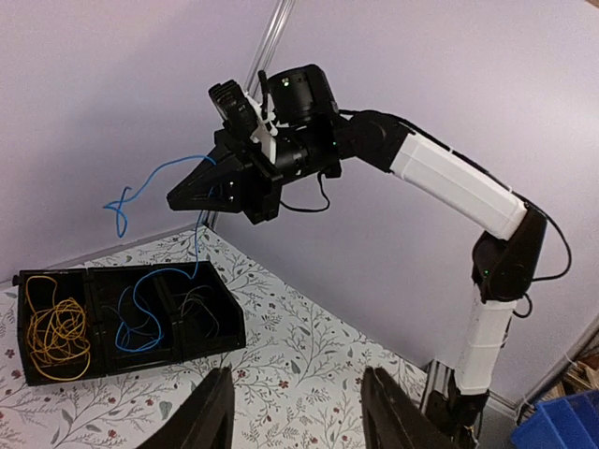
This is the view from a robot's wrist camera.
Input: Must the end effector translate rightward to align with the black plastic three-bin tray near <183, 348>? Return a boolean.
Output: false
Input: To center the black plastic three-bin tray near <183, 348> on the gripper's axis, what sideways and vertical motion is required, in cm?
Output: 17.5 to the left; 28.1 down
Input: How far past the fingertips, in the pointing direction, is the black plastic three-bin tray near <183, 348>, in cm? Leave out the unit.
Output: 25.2
